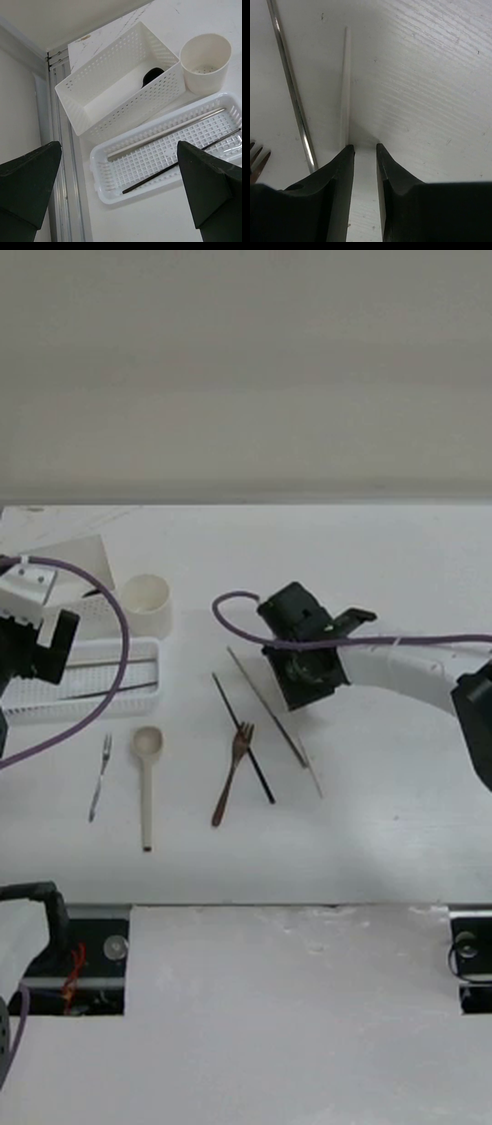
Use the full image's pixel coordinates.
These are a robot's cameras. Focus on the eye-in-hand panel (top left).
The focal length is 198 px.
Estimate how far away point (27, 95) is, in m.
0.567
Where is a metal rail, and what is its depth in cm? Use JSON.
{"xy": [66, 183], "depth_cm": 42.6}
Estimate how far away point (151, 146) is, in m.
0.369
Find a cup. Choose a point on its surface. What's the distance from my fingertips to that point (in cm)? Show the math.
Where the fingertips would meet: at (117, 145), depth ≈ 14.9 cm
Cup: at (205, 60), depth ≈ 36.6 cm
Ahead = object depth − fingertip depth = 36.6 − 14.9 = 21.7 cm
Right of the fingertips ≈ 15.6 cm
Down from the fingertips ≈ -13.4 cm
Total distance = √(ahead² + right² + down²) = √(21.7² + 15.6² + (-13.4)²) = 29.9 cm
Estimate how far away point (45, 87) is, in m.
0.586
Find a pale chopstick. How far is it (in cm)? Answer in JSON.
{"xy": [164, 133], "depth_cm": 36.2}
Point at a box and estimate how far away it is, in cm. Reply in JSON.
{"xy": [118, 106], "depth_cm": 30.5}
